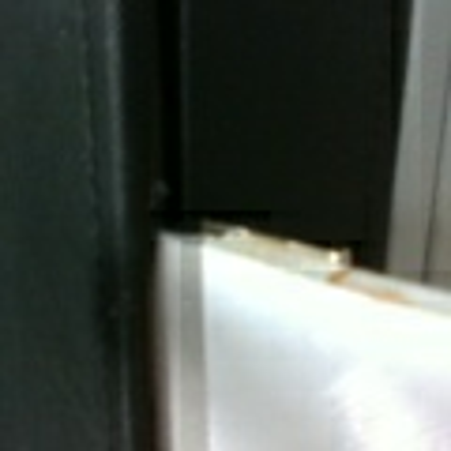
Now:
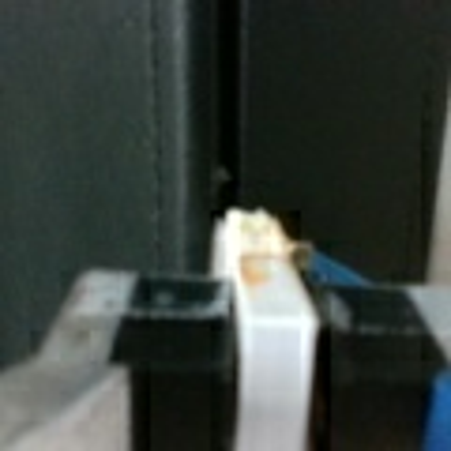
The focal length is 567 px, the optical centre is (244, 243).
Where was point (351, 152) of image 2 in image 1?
[298, 163]
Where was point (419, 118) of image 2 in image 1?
[367, 128]
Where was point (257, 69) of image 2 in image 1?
[198, 80]
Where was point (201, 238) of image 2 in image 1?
[140, 254]
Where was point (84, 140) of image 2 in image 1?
[25, 148]
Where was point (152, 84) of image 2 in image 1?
[87, 94]
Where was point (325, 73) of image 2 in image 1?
[269, 83]
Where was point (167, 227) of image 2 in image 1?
[105, 242]
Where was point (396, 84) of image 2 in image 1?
[343, 94]
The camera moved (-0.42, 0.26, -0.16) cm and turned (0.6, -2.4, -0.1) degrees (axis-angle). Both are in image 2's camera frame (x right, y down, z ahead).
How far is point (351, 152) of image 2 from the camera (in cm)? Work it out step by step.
Same point in image 1: (298, 163)
Lens distortion: small
With the camera's turn undone = (298, 163) rotated by (-0.6, 2.4, 0.1) degrees = (322, 169)
Shift in x = 322 - 351 = -29 px
Pixels from centre = 322 - 244 = 78 px
Depth = (focal length · move right - pixels from centre · move ahead) / shift = (567 · (-0.42) - 78 · (-0.16)) / (-29) = (-238.14 - (-12.48)) / (-29) = -225.66 / (-29) = 7.8 cm
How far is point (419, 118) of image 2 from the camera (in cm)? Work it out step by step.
Same point in image 1: (367, 128)
Lens distortion: small
With the camera's turn undone = (367, 128) rotated by (-0.6, 2.4, 0.1) degrees = (392, 133)
Shift in x = 392 - 419 = -27 px
Pixels from centre = 392 - 244 = 148 px
Depth = (focal length · move right - pixels from centre · move ahead) / shift = (567 · (-0.42) - 148 · (-0.16)) / (-27) = (-238.14 - (-23.68)) / (-27) = -214.46 / (-27) = 7.9 cm
